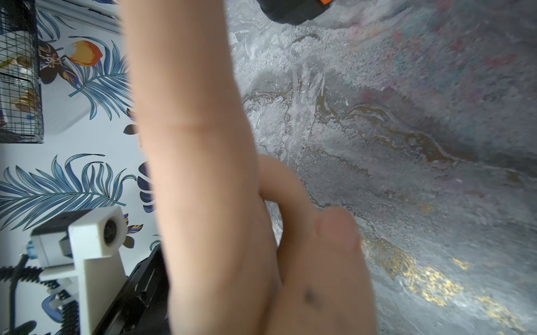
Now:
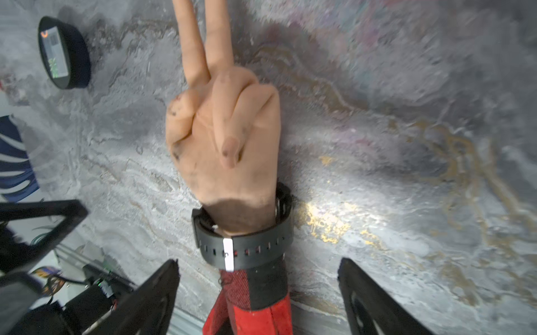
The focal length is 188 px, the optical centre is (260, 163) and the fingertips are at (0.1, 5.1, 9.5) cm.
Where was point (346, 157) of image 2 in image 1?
[452, 208]
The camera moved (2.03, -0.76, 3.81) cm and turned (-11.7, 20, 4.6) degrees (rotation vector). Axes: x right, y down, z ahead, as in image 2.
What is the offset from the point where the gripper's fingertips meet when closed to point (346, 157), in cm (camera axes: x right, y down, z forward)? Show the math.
Match in image 1: (452, 208)
Lens distortion: small
Without the rotation = (452, 208) rotated by (11.7, -20, -4.6) degrees = (349, 153)
Disparity in y = 153 − 157 = -4 px, too small to triangulate
Depth by eye ≈ 14.3 cm
Right of the camera = (x − centre x) × depth ÷ focal length = (346 − 260) × 14.3 ÷ 188 = 6.5 cm
Down from the camera = (y − centre y) × depth ÷ focal length = (157 − 163) × 14.3 ÷ 188 = -0.5 cm
From the fingertips = (right, down, depth) − fingertips = (6.5, -0.5, 14.3) − (0.1, 5.1, 9.5) = (6.4, -5.6, 4.8) cm
Between the fingers? no
